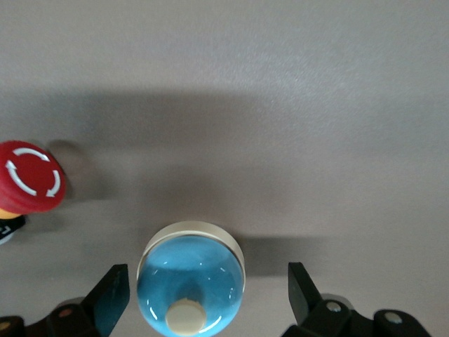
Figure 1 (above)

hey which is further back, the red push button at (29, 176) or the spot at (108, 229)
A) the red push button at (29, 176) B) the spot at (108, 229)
B
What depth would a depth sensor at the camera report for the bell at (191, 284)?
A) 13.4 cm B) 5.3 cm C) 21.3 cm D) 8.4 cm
A
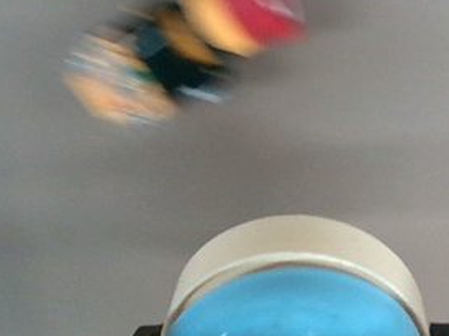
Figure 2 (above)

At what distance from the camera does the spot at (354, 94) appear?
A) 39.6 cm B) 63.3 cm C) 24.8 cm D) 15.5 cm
C
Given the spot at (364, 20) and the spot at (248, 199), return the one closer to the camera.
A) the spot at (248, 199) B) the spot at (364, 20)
B
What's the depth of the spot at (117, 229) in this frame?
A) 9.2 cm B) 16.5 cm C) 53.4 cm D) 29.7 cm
D
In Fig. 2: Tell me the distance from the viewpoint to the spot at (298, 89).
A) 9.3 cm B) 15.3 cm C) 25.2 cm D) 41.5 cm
C
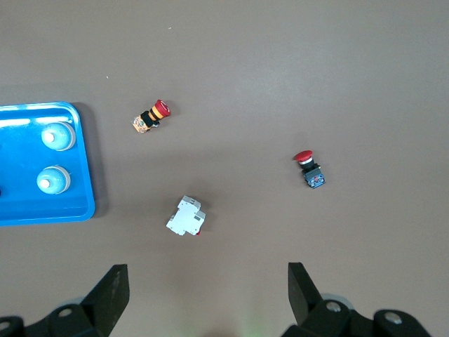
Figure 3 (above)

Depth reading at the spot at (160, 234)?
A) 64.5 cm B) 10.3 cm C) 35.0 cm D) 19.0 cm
A
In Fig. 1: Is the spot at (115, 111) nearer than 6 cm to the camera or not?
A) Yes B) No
B
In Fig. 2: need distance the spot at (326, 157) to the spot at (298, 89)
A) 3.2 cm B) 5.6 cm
A
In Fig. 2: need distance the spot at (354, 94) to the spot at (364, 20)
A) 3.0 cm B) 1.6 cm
A
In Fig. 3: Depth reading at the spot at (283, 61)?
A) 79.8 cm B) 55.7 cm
B
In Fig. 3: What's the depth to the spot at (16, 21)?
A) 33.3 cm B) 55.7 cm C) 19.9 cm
B
